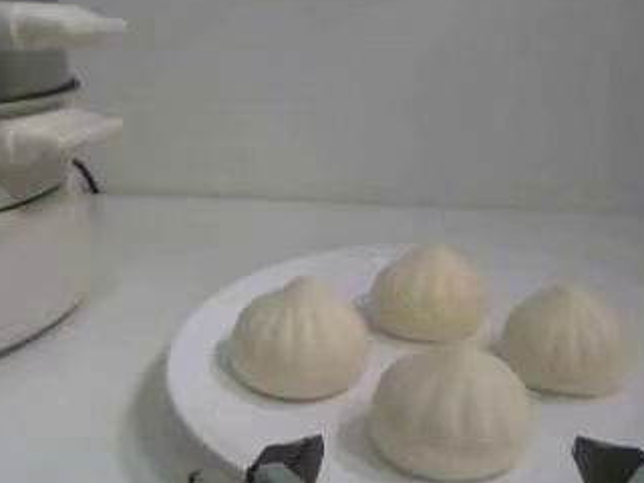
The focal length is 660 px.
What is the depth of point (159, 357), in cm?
41.1
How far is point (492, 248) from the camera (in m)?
0.587
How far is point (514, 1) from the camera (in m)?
0.650
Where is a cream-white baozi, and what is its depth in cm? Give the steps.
Location: (298, 339)
Endpoints: (230, 339), (369, 339)
Apparent size = 369 − 230 = 139 px
Real size ≈ 7.4 cm
Distance = focal length × real size / apparent size = 660 × 7.4 / 139 = 35.1 cm
